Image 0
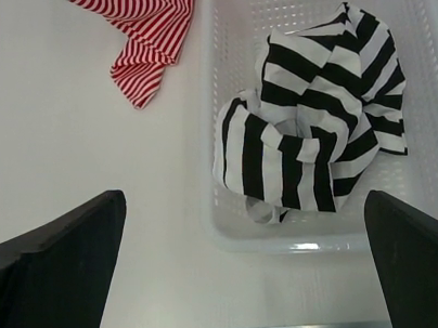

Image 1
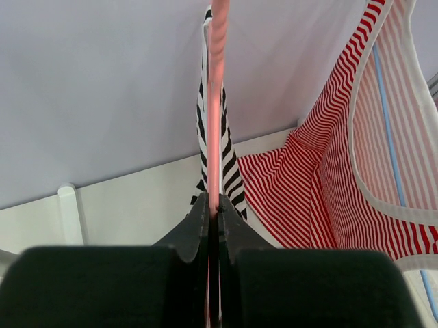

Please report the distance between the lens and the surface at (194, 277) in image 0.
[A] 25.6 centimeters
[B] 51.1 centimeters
[B]
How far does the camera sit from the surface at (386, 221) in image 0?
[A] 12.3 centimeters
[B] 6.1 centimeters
[A]
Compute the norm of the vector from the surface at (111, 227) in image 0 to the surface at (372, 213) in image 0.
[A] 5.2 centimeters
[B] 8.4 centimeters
[B]
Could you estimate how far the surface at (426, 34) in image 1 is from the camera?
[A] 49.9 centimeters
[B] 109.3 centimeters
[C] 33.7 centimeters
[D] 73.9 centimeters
[A]
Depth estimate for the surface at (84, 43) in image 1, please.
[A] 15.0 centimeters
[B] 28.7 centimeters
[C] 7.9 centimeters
[B]
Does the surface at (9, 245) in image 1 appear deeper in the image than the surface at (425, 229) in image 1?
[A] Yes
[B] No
[A]
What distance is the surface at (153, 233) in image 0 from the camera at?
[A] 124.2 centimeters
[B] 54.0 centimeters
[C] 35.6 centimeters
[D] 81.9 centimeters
[B]
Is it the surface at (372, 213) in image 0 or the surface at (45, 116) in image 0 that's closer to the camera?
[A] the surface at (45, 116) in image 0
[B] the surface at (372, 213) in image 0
[B]
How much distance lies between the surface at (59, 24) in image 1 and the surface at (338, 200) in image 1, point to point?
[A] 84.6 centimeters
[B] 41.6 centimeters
[B]
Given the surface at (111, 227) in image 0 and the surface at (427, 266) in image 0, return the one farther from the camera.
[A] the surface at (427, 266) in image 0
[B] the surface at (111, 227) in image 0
[B]
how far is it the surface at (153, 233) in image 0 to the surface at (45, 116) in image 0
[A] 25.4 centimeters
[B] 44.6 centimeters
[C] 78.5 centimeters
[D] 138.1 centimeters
[A]
